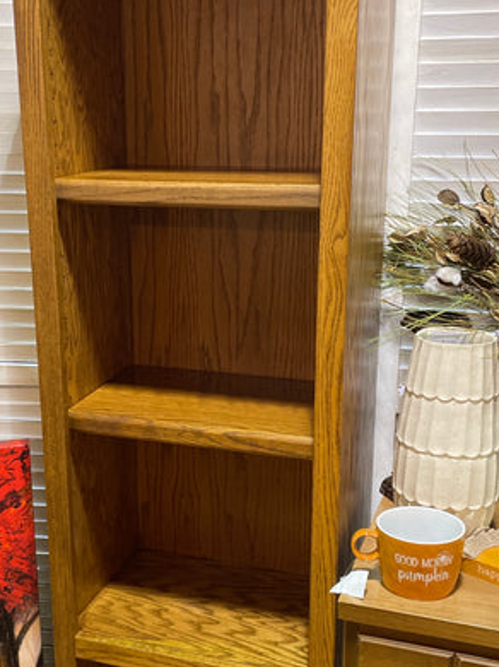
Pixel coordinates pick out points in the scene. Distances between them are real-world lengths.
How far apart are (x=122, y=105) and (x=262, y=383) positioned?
56 cm

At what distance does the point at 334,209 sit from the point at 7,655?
109 cm

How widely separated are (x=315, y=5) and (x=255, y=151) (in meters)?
0.25

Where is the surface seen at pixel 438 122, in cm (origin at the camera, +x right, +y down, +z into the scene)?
(32, -36, 159)

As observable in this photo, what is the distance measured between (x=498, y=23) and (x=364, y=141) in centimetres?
41

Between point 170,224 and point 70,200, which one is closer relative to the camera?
point 70,200

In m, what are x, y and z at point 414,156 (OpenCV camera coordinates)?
(0.29, -0.31, 1.61)

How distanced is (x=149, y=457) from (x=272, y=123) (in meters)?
0.68

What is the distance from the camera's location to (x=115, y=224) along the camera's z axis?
1.61 m

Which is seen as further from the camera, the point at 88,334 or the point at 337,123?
the point at 88,334

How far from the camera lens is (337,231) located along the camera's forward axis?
1.24 metres

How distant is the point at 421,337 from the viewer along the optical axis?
1.38 m

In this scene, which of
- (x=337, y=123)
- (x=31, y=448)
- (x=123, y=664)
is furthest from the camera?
(x=31, y=448)

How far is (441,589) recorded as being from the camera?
1.26 m

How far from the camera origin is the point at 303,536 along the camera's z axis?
170 centimetres

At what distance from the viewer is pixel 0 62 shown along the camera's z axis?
5.65 feet

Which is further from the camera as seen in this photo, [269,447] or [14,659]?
[14,659]

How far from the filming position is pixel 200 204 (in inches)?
50.6

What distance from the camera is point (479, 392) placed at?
4.44 ft

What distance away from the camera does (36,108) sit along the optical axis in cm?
131

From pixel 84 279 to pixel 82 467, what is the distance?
1.05 feet

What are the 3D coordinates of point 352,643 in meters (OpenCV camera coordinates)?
(0.15, 0.45, 1.29)

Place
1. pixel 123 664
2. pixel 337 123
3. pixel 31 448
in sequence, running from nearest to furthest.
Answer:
pixel 337 123 < pixel 123 664 < pixel 31 448
